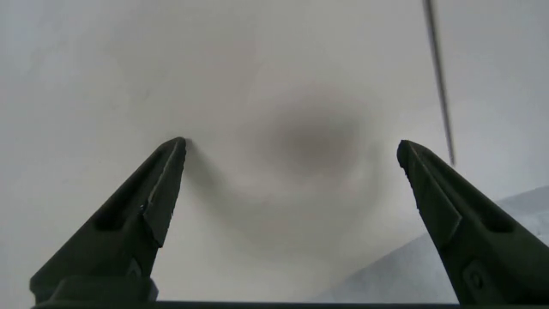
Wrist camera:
What's the depth of the spot at (496, 57) in this frame? Tell me briefly.
Answer:
About 14 cm.
How far does the camera sit from the spot at (500, 93)? Tell me briefly.
Answer:
Looks like 17 cm.
Depth reading at the spot at (462, 61)? Tell me briefly.
Answer:
About 14 cm from the camera.
Give the 3D distance separating the spot at (462, 61) and the spot at (500, 93). Answer in a sentence.
Answer:
That's roughly 5 cm.
